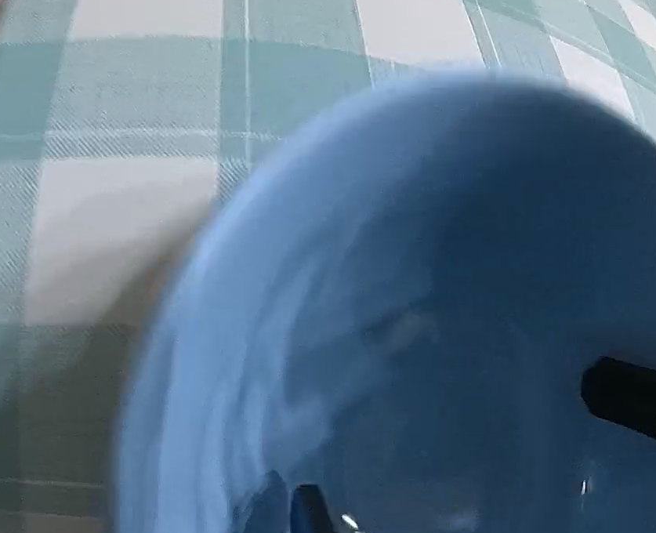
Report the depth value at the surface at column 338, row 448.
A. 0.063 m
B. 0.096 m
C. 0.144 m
C.

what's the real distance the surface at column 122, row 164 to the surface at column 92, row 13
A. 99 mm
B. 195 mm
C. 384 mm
A.

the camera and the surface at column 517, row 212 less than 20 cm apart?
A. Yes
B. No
A.

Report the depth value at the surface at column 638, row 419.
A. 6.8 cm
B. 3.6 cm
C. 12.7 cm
C.

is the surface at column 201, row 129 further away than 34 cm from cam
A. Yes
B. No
B.

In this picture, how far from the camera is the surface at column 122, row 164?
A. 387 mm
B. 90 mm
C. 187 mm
C.

